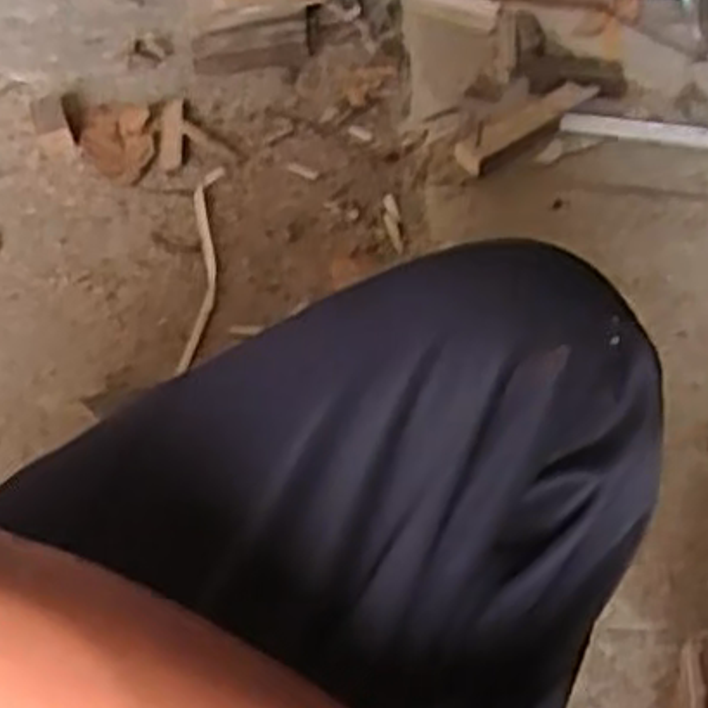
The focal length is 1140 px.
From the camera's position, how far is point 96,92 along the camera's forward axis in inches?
45.18

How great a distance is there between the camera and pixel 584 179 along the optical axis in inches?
37.40

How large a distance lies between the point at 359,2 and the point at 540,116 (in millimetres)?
298

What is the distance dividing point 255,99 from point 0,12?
1.093 feet

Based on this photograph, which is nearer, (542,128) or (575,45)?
(542,128)

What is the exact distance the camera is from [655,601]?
700mm

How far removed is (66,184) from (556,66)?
0.452m

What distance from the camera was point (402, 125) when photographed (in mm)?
1046

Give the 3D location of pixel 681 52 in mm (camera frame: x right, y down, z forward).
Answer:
(295, -270, 1019)

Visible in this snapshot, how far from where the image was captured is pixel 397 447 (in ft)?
1.184

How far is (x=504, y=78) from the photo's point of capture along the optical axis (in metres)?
1.017

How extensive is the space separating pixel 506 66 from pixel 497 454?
71.5cm

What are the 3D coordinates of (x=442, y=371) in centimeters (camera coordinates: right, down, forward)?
(2.9, 0.6, 36.7)

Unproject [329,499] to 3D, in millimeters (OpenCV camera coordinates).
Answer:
(-7, 46, 356)

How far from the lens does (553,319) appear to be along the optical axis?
377mm

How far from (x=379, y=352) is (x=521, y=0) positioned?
0.792 metres

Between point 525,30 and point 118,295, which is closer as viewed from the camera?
point 118,295

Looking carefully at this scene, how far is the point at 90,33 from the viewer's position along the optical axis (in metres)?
1.200

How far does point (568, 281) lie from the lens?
390 millimetres

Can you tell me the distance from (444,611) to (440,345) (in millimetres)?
86
